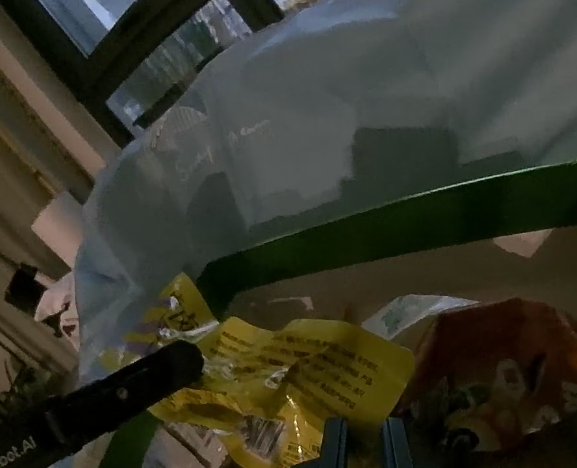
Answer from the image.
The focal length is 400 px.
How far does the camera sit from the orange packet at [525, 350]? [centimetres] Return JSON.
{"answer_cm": 10.4}
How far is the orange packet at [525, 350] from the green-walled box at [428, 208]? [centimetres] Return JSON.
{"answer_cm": 9.7}
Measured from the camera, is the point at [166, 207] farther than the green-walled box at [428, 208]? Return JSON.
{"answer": true}
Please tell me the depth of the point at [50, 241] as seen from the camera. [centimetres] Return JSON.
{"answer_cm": 104.6}
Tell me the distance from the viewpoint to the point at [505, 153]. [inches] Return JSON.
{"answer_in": 11.1}
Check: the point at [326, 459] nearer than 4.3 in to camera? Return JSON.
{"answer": true}
